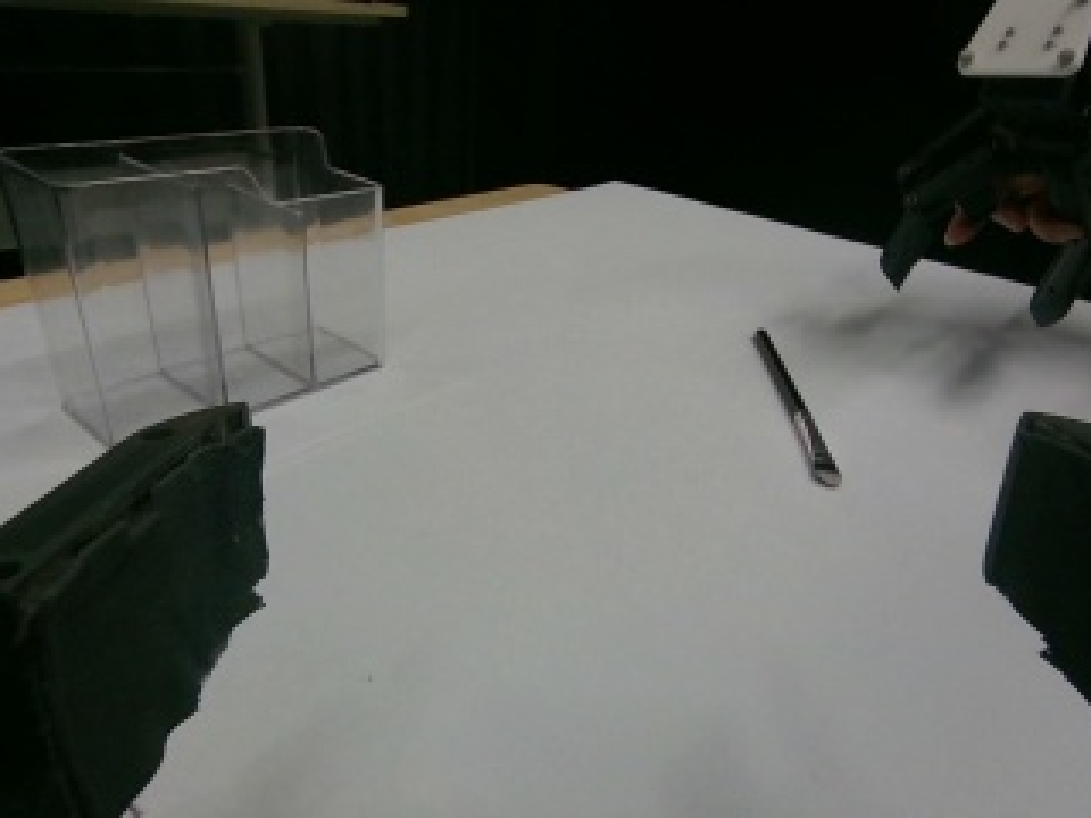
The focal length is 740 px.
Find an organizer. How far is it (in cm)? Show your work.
Pixel: (202, 240)
Edge pixels: (35, 302), (378, 214)
Apparent size = √((378 − 35)² + (302 − 214)²) = 354 px
True size ≈ 13.4 cm
Depth = focal length × true size ÷ apparent size = 740 × 13.4 ÷ 354 = 28.0 cm
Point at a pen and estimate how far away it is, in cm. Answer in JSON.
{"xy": [823, 468], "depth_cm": 30.8}
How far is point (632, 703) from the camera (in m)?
0.20
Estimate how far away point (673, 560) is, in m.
0.26
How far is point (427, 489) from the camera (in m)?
0.28
